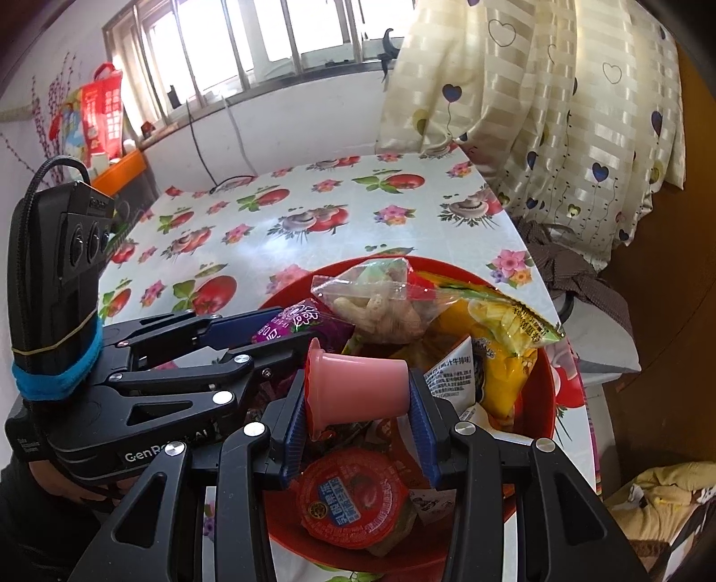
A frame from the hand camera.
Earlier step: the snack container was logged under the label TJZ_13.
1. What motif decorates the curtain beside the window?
Hearts, some resembling balloons on strings
2. Is the pink jelly cup at pixel <358, 381> further back in the scene than pixel <281, 133>? Format: JSON
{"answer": false}
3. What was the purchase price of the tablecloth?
The photograph does not show its price.
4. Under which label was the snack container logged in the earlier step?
TJZ_13
5. i need the depth for pixel <430, 95>
Report lengths in cm. Round it. Format: JSON
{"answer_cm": 40}
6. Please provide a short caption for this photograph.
Gripper holding a small cup above assorted snacks
